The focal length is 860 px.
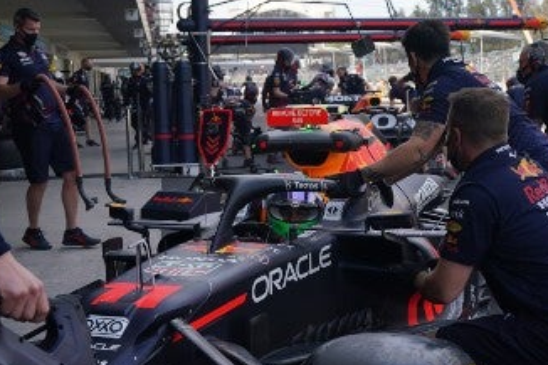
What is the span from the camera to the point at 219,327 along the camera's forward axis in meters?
2.94

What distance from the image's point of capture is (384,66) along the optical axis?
4230 cm

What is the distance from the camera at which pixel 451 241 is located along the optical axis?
3.05 metres

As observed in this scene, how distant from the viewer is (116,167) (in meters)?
13.9

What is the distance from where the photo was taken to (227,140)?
10.3 metres

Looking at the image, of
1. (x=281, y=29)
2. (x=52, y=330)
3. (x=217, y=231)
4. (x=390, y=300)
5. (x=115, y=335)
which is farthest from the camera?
(x=281, y=29)

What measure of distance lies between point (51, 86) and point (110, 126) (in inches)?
891

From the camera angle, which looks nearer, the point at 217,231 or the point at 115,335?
the point at 115,335

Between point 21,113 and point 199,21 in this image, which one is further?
point 199,21

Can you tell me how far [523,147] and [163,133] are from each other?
701 centimetres

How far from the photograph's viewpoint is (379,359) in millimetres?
2185

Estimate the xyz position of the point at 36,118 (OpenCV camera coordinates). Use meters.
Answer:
(-1.91, -0.51, 6.93)

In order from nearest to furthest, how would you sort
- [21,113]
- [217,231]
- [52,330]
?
[52,330] → [217,231] → [21,113]

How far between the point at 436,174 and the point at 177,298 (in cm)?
411

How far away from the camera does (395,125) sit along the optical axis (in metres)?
8.75

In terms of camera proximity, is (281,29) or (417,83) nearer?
(417,83)

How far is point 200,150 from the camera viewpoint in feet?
34.2

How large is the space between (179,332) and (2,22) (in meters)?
23.5

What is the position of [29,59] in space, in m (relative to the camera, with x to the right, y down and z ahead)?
(-2.00, -1.00, 7.03)

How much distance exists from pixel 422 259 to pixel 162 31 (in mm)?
32810

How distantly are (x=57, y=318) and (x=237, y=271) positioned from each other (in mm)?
1086

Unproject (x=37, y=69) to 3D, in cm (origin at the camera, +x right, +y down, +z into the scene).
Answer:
(-192, -92, 700)

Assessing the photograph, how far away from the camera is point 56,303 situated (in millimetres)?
2120
